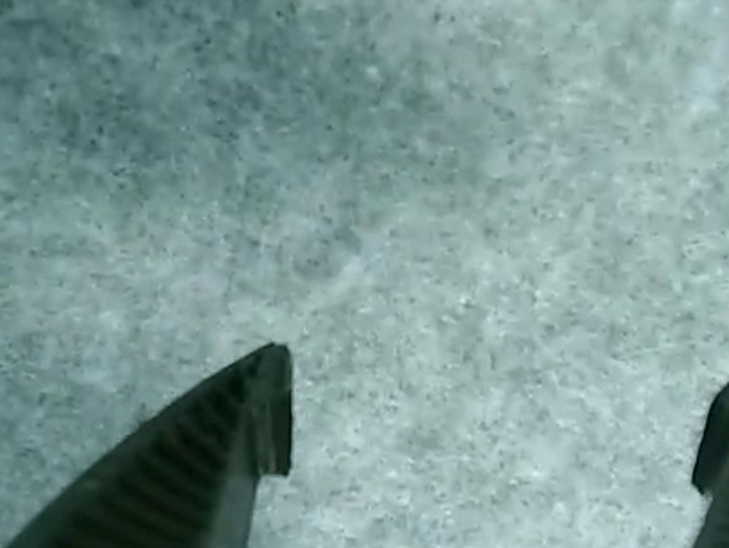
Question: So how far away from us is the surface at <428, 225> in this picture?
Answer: 0.165 metres

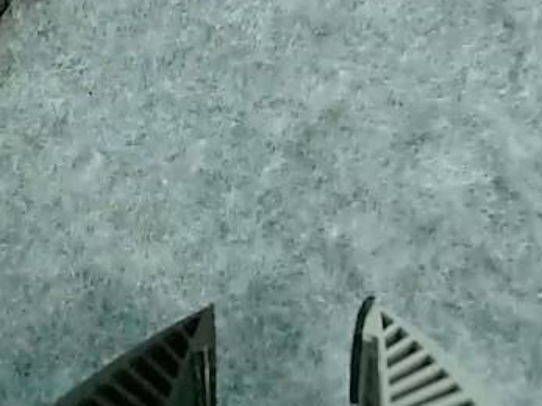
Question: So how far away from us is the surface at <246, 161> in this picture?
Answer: 0.163 metres

